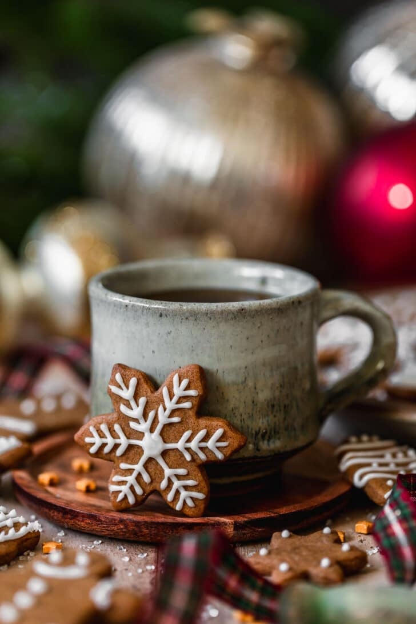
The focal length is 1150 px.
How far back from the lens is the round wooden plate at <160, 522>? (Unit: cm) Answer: 41.2 centimeters
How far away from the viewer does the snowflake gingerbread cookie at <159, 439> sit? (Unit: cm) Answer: 41.3 centimeters
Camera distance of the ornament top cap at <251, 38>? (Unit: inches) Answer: 29.0 inches
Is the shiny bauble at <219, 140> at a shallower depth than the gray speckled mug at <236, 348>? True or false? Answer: False
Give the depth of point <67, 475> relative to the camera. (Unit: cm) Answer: 46.2 centimeters
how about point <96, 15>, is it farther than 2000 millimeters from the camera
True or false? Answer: False
